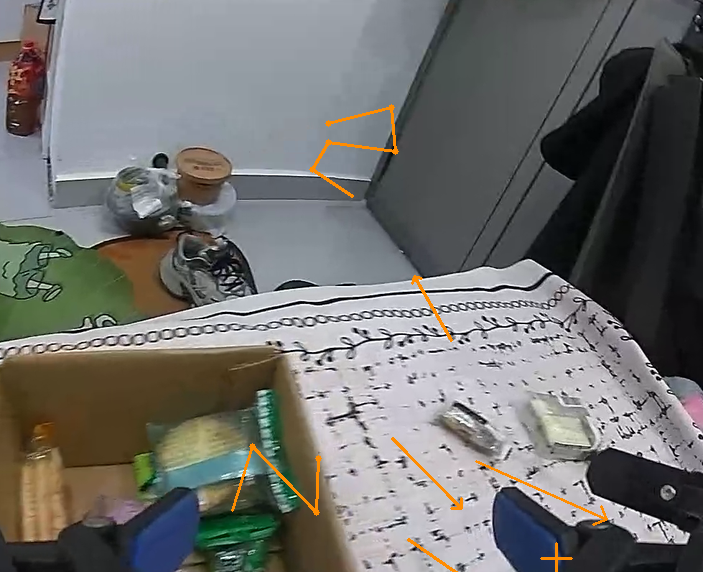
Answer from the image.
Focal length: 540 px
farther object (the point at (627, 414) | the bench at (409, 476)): The point at (627, 414)
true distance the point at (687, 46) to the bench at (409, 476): 0.627 m
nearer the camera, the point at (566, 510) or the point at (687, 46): The point at (566, 510)
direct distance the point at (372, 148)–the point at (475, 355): 1.190 m
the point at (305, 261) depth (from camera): 1.335 m
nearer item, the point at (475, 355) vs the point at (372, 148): The point at (475, 355)
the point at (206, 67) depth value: 1.166 m
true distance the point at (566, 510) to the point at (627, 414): 0.152 m
